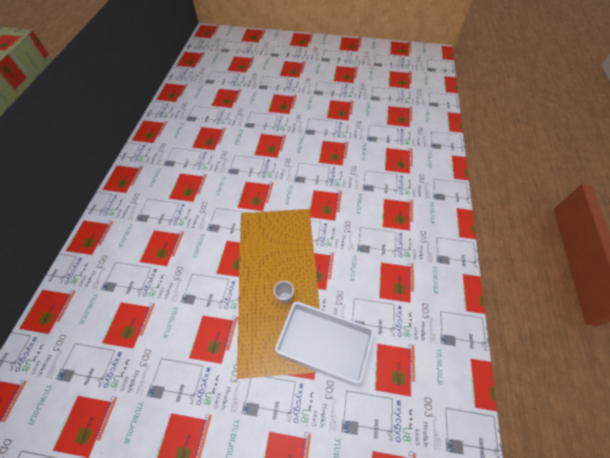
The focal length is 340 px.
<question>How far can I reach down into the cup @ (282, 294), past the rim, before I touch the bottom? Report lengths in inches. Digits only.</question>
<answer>2.1</answer>
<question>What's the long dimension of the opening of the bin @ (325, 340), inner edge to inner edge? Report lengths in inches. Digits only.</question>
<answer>7.3</answer>
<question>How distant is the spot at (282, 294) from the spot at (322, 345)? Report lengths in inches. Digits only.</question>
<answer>6.2</answer>
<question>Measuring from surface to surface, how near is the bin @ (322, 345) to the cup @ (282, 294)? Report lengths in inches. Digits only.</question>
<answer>0.5</answer>
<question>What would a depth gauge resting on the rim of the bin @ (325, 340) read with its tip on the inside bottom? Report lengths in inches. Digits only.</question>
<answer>1.7</answer>
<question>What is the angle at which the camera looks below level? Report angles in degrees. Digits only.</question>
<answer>59</answer>
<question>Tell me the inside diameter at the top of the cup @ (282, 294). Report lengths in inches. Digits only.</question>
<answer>1.7</answer>
